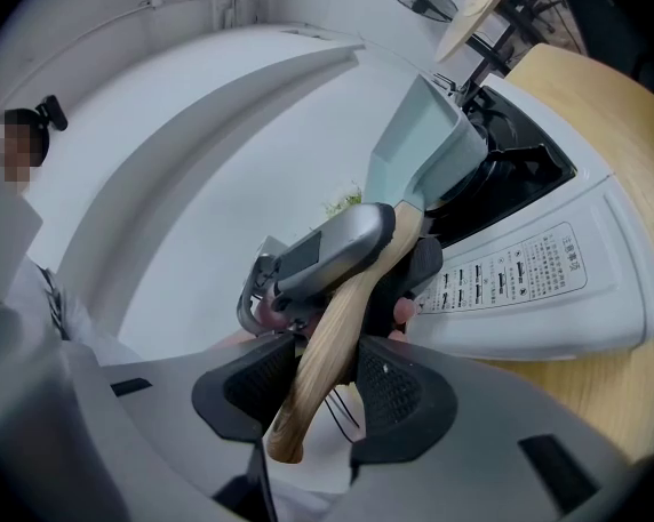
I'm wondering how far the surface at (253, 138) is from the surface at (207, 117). Straight line: 18.7 cm.
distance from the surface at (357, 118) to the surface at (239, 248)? Approximately 86.1 cm.
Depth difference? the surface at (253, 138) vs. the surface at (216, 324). It's 16.9 cm farther away.
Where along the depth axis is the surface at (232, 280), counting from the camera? The surface at (232, 280) sits about 39.3 cm away.
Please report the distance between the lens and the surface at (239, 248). About 41.8 cm from the camera.
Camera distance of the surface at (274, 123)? The surface at (274, 123) sits about 57.3 cm away.
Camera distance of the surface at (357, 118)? 72.4 cm from the camera.
